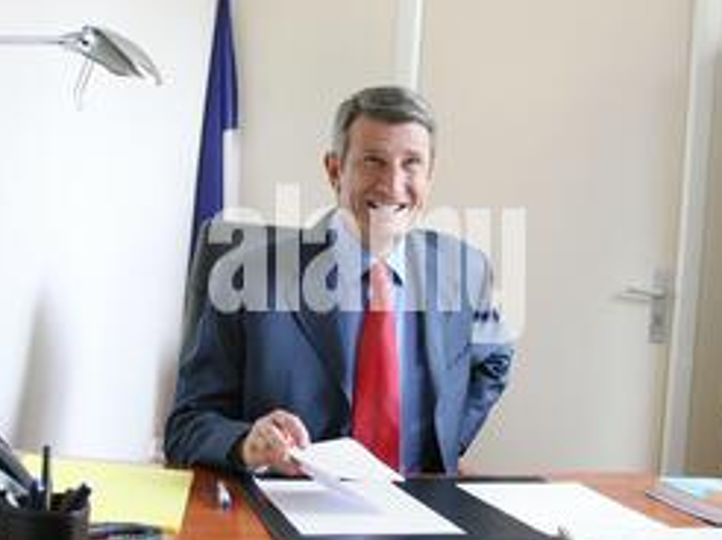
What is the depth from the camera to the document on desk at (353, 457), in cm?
110.4
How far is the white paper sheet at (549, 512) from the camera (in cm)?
120.5
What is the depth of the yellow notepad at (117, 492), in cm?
110.4
